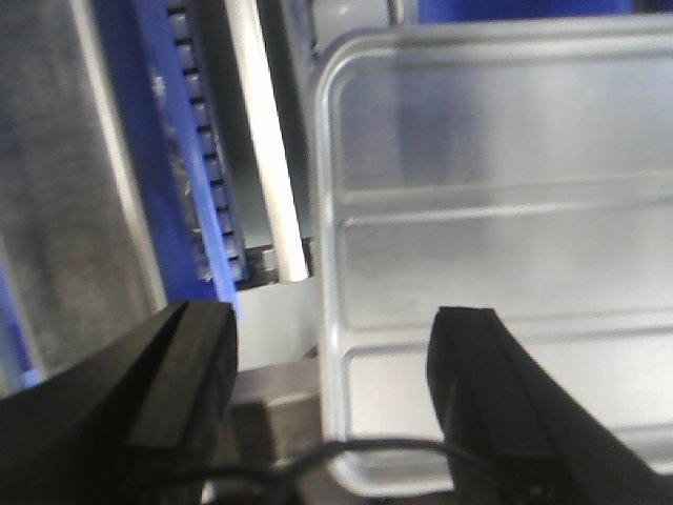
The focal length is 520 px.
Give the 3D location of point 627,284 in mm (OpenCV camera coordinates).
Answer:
(96, 18, 168)

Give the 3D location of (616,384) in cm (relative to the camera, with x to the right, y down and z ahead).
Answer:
(9.6, 5.1, 17.3)

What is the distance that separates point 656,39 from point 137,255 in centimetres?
18.3

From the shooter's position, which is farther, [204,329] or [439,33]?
[439,33]

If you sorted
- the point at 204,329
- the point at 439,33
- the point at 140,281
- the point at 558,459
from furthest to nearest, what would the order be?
the point at 140,281
the point at 439,33
the point at 204,329
the point at 558,459

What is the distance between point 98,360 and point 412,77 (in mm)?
110

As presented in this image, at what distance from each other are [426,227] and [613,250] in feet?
0.195

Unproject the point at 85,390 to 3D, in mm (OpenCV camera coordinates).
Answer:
(-34, 23, 74)

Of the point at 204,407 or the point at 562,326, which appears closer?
the point at 204,407

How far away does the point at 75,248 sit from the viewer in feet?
0.635

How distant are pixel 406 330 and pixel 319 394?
0.149 feet

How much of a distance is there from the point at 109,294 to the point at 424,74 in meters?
0.137

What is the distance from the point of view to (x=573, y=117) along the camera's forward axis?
0.155 meters

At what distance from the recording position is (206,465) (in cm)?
8.8

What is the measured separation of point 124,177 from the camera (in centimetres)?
19.4

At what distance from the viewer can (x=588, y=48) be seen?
149 mm

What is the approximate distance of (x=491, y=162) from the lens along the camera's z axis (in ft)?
0.518

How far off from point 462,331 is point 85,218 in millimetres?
147

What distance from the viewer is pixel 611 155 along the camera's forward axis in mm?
159

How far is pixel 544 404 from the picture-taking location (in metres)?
0.082

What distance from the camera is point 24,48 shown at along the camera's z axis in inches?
7.20

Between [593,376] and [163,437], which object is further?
[593,376]

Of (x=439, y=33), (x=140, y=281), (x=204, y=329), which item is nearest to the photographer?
(x=204, y=329)
